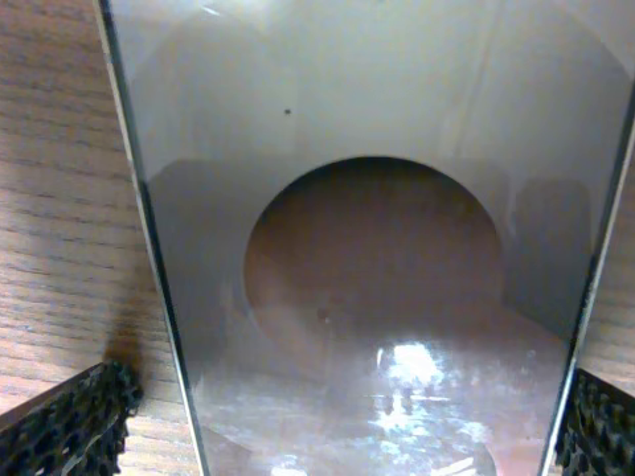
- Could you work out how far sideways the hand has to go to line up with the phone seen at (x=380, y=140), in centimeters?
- right 0.6 cm
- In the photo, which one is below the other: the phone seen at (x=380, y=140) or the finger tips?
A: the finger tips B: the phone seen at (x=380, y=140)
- A
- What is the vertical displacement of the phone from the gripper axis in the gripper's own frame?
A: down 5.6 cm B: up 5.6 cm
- B
